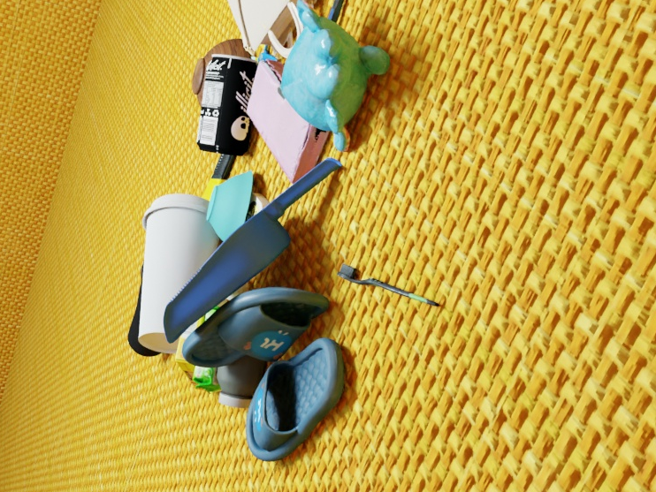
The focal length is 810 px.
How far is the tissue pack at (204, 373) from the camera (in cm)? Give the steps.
Edge pixels: (206, 314), (208, 391)
Physical size ≈ 10.5 cm
Size in the image = √((208 - 206)² + (391 - 314)²) = 77 px
Distance = focal length · physical size / size in the image = 810 · 10.5 / 77 = 110.5 cm
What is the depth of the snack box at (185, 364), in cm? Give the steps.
Edge pixels: (210, 311), (214, 389)
Physical size ≈ 11.1 cm
Size in the image = √((214 - 210)² + (389 - 311)²) = 78 px
Distance = focal length · physical size / size in the image = 810 · 11.1 / 78 = 115.3 cm
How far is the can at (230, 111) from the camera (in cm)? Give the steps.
Edge pixels: (231, 55), (221, 154)
Physical size ≈ 15.1 cm
Size in the image = √((231 - 221)² + (154 - 55)²) = 100 px
Distance = focal length · physical size / size in the image = 810 · 15.1 / 100 = 122.3 cm
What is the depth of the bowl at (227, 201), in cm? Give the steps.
Edge pixels: (241, 174), (223, 241)
Physical size ≈ 10.2 cm
Size in the image = √((241 - 223)² + (241 - 174)²) = 69 px
Distance = focal length · physical size / size in the image = 810 · 10.2 / 69 = 119.7 cm
